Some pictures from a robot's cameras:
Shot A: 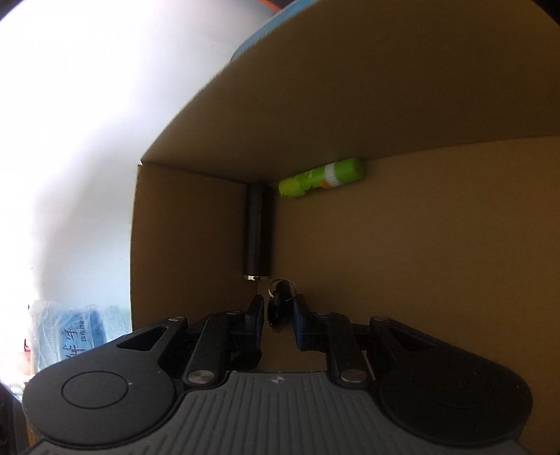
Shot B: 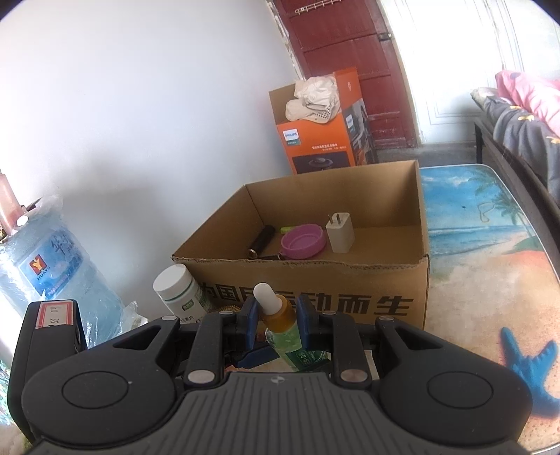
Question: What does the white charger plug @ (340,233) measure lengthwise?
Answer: Roughly 2.4in.

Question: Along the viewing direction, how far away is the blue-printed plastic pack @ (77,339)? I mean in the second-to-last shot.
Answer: I'd estimate 14.6in.

